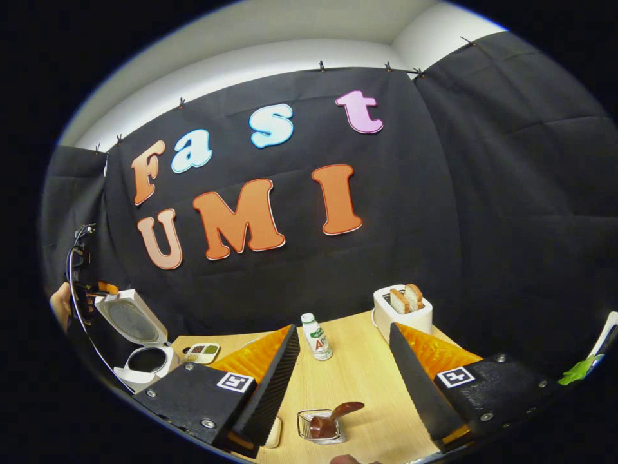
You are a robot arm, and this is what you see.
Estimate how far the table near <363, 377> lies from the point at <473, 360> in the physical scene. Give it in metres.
Roughly 0.514 m.
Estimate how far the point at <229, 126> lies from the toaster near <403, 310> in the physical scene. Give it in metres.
Roughly 1.050 m.
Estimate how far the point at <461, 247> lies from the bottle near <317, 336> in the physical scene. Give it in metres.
Roughly 0.853 m.
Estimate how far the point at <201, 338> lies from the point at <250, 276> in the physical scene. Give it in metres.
Roughly 0.492 m.
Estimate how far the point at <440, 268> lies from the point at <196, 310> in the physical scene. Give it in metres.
Roughly 1.280 m.
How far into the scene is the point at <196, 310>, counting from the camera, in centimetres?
89.9 cm from the camera.
